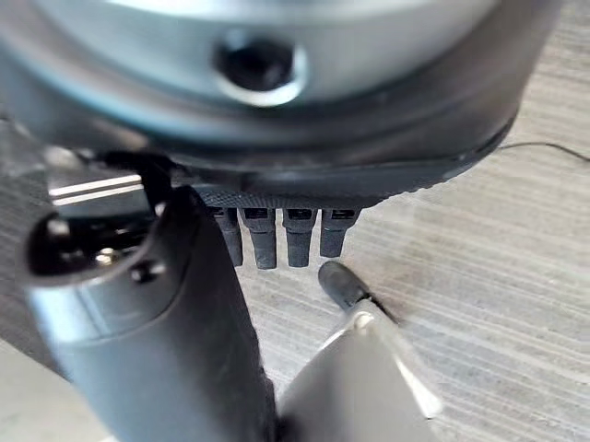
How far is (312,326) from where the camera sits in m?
0.633

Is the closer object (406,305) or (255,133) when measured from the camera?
(255,133)

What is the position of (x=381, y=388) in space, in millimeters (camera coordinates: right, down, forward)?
(59, 106, 185)

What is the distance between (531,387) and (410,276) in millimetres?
293

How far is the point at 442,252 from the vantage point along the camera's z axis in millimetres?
584

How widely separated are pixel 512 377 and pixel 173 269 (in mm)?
706

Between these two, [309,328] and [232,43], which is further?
[309,328]

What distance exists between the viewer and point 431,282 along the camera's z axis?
579 millimetres

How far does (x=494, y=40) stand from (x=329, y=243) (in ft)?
0.426

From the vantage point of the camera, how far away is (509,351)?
1.754 ft

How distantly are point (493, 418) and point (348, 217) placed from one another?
644 mm

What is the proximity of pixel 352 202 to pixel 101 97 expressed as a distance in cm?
7.1

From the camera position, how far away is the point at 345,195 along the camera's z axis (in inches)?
3.30

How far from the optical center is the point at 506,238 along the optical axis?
567mm

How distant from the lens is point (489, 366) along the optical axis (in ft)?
1.765

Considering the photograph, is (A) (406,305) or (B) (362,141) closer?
(B) (362,141)

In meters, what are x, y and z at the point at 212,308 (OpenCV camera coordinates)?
(-0.018, 0.017, 0.061)

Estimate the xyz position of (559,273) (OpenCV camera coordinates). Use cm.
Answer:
(52.5, 8.6, 54.1)

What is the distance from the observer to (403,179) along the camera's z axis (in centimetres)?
7.4

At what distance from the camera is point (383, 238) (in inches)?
24.00

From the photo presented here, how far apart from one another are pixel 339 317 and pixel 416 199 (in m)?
0.310
